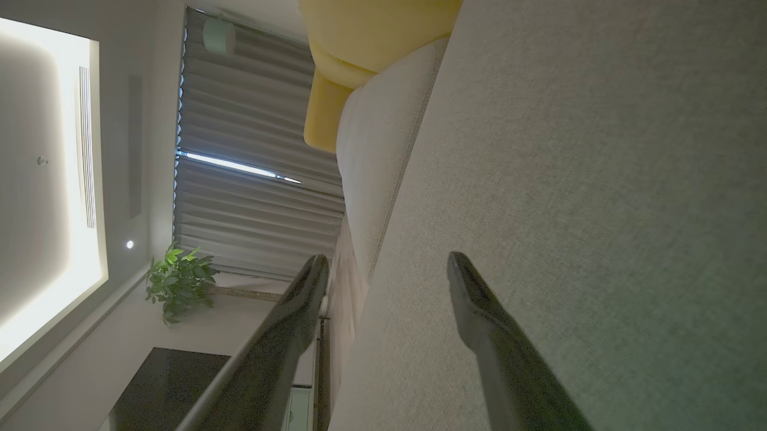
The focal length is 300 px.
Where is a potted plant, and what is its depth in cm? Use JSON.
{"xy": [180, 276], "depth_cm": 310.0}
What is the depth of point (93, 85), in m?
2.25
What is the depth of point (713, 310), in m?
0.09
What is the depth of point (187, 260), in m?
3.24
